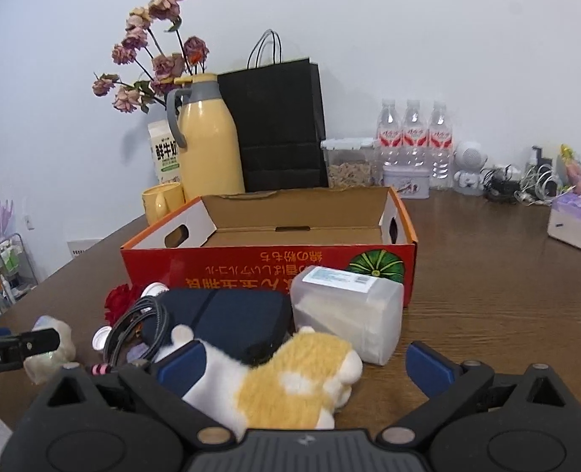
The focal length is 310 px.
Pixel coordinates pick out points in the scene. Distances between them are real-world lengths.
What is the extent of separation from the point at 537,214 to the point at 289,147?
0.590 meters

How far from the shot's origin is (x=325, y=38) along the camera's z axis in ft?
2.296

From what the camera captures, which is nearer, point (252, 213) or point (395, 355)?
point (395, 355)

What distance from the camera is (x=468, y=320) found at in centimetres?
26.5

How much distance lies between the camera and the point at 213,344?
0.750ft

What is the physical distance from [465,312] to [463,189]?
52.8cm

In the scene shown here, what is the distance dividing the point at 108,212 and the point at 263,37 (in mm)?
866

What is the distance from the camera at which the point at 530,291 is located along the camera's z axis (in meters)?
0.290

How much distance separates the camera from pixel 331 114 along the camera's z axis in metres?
0.777

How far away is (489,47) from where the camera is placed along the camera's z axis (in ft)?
1.913

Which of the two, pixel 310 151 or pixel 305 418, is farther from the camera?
pixel 310 151

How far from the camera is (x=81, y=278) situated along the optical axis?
45.6 cm

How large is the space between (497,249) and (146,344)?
478 millimetres

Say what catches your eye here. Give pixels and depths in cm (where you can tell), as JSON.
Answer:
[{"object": "black paper bag", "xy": [280, 129], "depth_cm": 71.6}, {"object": "clear plastic container", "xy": [349, 315]}, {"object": "tissue box", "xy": [577, 222]}, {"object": "open red cardboard box", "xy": [265, 260], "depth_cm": 30.7}, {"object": "coiled cable", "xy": [138, 328]}, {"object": "yellow jug", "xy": [208, 138], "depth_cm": 62.5}]

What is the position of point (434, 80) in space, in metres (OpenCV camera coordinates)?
(0.354, -0.406, 0.666)

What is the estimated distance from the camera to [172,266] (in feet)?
1.089

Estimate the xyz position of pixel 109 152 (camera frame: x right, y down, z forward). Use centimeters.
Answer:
(-67.1, -32.5, 100.3)

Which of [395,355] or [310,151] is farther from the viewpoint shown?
[310,151]
